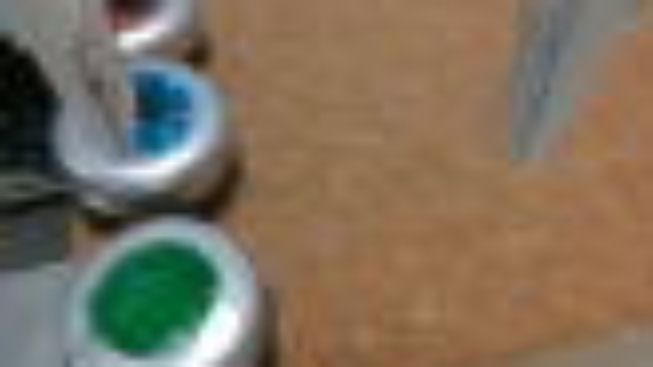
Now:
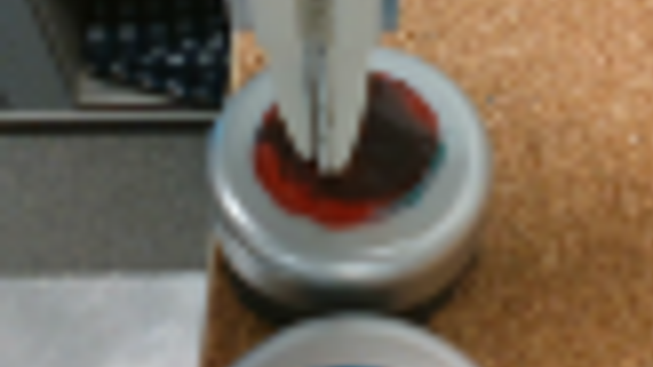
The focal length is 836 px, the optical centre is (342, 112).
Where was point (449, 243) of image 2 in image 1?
[177, 30]
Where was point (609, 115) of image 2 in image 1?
out of view
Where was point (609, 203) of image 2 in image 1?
[278, 18]
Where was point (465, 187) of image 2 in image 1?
[181, 4]
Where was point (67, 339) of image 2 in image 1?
out of view
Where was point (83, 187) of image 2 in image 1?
out of view
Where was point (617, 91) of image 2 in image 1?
out of view
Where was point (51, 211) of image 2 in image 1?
out of view
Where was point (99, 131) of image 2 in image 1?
out of view
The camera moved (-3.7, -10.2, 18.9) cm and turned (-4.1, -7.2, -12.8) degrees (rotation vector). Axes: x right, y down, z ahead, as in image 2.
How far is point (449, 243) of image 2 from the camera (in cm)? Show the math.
Match in image 1: (177, 30)
Lens distortion: small
Without the rotation = (177, 30) rotated by (4.1, 7.2, 12.8) degrees = (311, -52)
Parallax in y = -52 - 243 = -295 px
Pixels from centre = -52 - 112 = -164 px
Depth = (focal length × move down - pixels from centre × move ahead) / parallax = (836 × (-10.2) - (-164) × 18.9) / (-295) = (-8527.2 - (-3099.6)) / (-295) = -5427.6 / (-295) = 18.4 cm
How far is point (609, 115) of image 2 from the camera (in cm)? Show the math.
Match in image 1: out of view, so can't triangulate
Depth by eye ≈ 24.5 cm
